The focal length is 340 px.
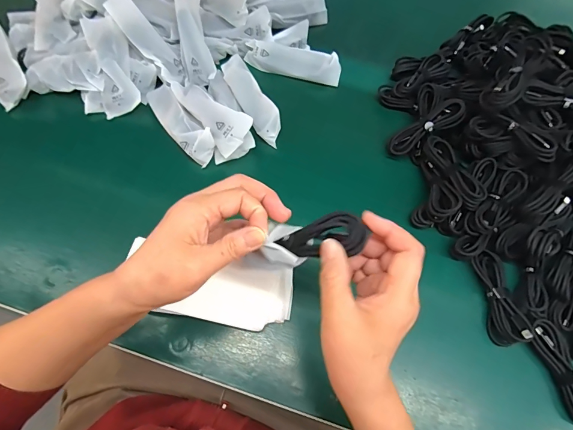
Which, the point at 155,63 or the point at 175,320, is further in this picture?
the point at 155,63

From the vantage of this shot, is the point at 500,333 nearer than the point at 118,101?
Yes

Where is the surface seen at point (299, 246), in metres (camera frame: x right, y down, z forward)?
(0.010, 0.025, 0.272)

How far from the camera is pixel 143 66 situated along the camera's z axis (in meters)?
0.501

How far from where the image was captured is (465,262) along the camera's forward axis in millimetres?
439

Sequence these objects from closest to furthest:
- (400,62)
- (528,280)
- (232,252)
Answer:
(232,252) < (528,280) < (400,62)

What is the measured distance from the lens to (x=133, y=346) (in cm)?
38.2

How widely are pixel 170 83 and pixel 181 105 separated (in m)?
0.049

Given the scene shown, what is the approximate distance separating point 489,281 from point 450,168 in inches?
5.87

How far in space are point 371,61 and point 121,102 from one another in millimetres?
411

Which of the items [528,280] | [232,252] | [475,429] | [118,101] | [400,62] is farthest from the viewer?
[400,62]

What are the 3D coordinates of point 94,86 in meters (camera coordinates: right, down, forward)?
(-0.275, -0.184, 0.485)

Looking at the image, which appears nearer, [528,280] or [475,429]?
[475,429]

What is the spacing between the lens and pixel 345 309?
0.236m

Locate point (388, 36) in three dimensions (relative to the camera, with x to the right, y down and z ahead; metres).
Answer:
(0.187, -0.325, 0.618)

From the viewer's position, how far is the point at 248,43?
530mm

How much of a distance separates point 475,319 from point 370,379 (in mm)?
248

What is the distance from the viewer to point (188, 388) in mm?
414

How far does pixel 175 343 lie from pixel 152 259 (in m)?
0.196

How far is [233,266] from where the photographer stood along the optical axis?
39.8 centimetres

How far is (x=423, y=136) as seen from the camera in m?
0.474

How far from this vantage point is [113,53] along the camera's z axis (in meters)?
0.488

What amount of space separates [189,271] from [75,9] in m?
0.498
